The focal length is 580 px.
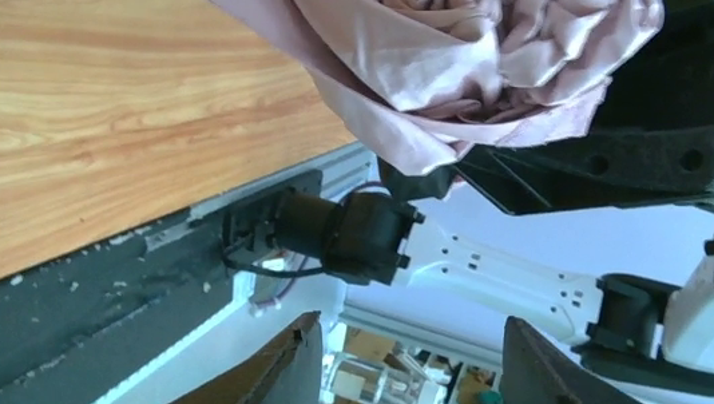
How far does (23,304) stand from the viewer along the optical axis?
35.6 cm

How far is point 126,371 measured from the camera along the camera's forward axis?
47.0 cm

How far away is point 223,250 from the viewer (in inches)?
22.27

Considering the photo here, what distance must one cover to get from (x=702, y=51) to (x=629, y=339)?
37.7 cm

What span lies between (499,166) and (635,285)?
342 millimetres

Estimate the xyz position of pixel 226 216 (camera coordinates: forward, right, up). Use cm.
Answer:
(55.4, -12.0, -1.4)

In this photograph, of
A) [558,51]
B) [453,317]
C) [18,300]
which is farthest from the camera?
[453,317]

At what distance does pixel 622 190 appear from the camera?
0.23m

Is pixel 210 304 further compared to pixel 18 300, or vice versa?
pixel 210 304

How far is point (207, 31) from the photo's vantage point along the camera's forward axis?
0.47m

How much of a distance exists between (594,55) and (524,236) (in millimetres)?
697

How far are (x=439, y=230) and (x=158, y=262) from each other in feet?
0.81

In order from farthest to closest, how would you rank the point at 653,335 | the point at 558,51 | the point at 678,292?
the point at 653,335, the point at 678,292, the point at 558,51

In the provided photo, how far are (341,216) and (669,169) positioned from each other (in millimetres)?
390

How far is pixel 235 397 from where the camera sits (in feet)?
0.35

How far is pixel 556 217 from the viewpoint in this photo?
816 millimetres

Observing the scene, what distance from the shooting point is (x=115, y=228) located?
42.1 cm

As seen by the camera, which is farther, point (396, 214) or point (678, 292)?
point (396, 214)

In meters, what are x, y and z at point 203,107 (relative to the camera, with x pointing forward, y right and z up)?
(0.490, -0.124, 0.077)

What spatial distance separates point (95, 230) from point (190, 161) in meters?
0.11

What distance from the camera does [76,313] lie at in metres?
0.40

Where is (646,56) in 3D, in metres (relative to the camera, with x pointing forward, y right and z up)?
(0.212, 0.110, 0.055)

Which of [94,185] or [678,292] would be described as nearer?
[94,185]
